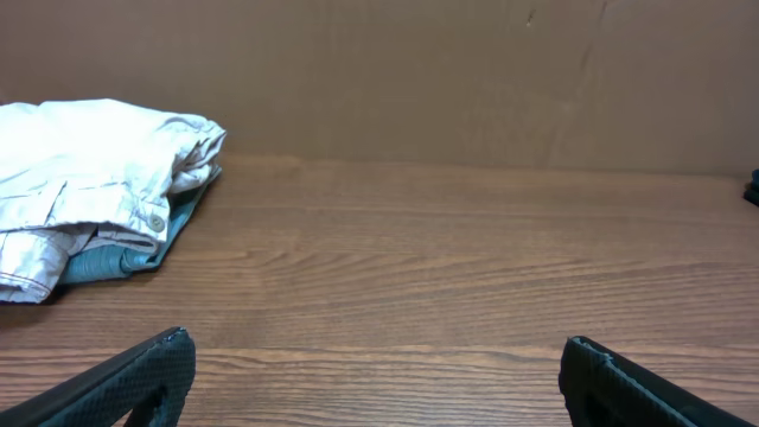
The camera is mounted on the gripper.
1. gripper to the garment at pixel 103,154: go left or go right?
The answer is left.
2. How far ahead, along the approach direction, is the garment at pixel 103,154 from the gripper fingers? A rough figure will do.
11 inches forward.
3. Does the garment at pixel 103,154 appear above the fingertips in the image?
Yes.
